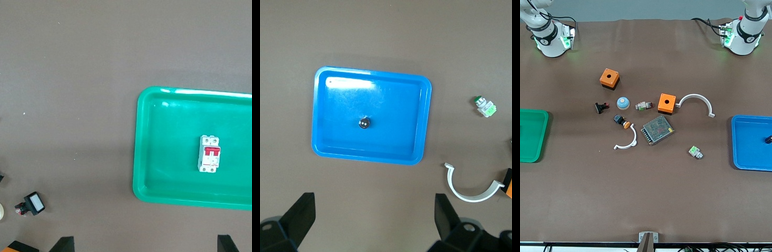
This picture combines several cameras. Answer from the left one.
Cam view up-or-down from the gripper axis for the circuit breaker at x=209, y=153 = up
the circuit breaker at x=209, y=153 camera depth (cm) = 50
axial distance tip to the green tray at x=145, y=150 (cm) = 40
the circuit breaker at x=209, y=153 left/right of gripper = right
